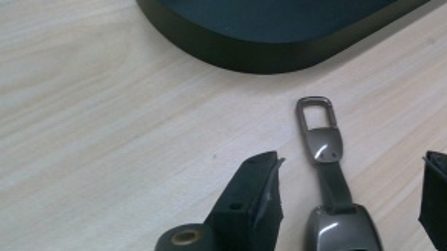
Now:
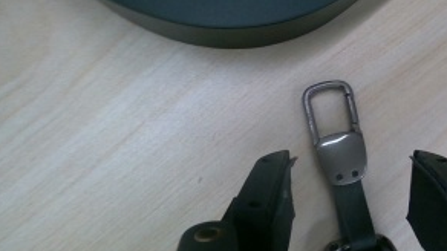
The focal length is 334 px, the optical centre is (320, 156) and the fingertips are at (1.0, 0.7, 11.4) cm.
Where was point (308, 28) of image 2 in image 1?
[301, 65]
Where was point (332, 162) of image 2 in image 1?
[318, 146]
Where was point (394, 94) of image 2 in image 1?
[361, 112]
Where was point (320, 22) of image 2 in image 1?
[310, 62]
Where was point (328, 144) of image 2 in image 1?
[315, 134]
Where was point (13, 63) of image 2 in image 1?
[98, 67]
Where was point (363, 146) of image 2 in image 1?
[340, 140]
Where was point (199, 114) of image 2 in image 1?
[219, 111]
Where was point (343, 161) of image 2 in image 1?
[326, 146]
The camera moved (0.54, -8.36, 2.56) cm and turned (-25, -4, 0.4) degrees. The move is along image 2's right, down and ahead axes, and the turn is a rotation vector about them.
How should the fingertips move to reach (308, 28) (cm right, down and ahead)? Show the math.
Match in image 1: (301, 65)
Lens distortion: small
Corrected for the turn = (301, 65) rotated by (25, 4, -0.4) degrees = (321, -126)
Parallax in y = -126 - 28 = -154 px
Pixels from centre = -126 - 156 = -282 px
Depth = (focal length * move down - pixels from centre * move ahead) / parallax = (334 * (-8.36) - (-282) * 2.56) / (-154) = (-2792.24 - (-721.92)) / (-154) = -2070.32 / (-154) = 13.4 cm
Right of the camera = (x - centre x) * depth / focal length = (308 - 320) * 13.4 / 334 = -0.5 cm
Down from the camera = (y - centre y) * depth / focal length = (28 - 156) * 13.4 / 334 = -5.1 cm
Offset = (right, down, depth) - fingertips = (-0.5, -5.1, 13.4) - (1.0, 0.7, 11.4) = (-1.5, -5.8, 2.0) cm
Is that point where the fingertips would close? no
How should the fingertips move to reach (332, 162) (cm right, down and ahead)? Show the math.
Match in image 1: (318, 146)
Lens distortion: small
Corrected for the turn = (318, 146) rotated by (25, 4, -0.4) degrees = (342, -12)
Parallax in y = -12 - 162 = -174 px
Pixels from centre = -12 - 156 = -168 px
Depth = (focal length * move down - pixels from centre * move ahead) / parallax = (334 * (-8.36) - (-168) * 2.56) / (-174) = (-2792.24 - (-430.08)) / (-174) = -2362.16 / (-174) = 13.6 cm
Right of the camera = (x - centre x) * depth / focal length = (332 - 320) * 13.6 / 334 = 0.5 cm
Down from the camera = (y - centre y) * depth / focal length = (162 - 156) * 13.6 / 334 = 0.2 cm
Offset = (right, down, depth) - fingertips = (0.5, 0.2, 13.6) - (1.0, 0.7, 11.4) = (-0.5, -0.5, 2.2) cm
Is that point where the fingertips would close? no
